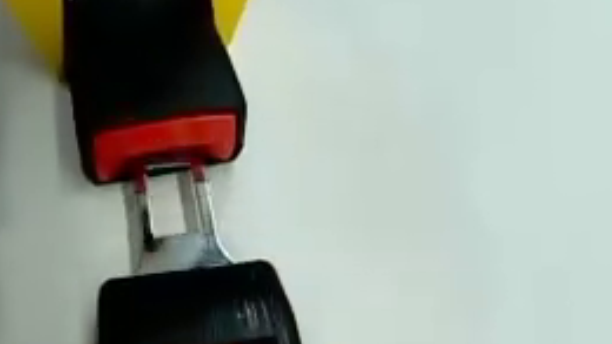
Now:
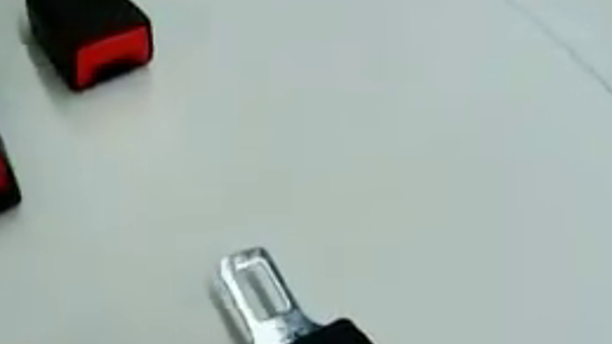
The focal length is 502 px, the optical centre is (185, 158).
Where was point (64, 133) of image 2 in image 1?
[66, 256]
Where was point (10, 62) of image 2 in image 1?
[28, 102]
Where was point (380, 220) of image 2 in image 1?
out of view
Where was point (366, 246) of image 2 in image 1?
out of view
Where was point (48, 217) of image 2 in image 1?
out of view
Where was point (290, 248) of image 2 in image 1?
out of view
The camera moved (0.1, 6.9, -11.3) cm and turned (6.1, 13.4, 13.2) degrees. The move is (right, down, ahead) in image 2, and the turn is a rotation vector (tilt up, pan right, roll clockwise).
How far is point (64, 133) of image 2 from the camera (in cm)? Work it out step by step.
Same point in image 1: (66, 256)
Lens distortion: small
With the camera's turn undone = (66, 256) rotated by (-6.1, -13.4, -13.2) degrees = (-37, 366)
Parallax in y = 366 - 133 = 233 px
Pixels from centre = 366 - 158 = 208 px
Depth = (focal length × move down - pixels from centre × move ahead) / parallax = (502 × 6.9 - 208 × (-11.3)) / 233 = (3463.8 - (-2350.4)) / 233 = 5814.2 / 233 = 25.0 cm
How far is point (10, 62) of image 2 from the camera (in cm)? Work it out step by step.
Same point in image 1: (28, 102)
Lens distortion: too large to triangulate
Depth by eye ≈ 27.8 cm
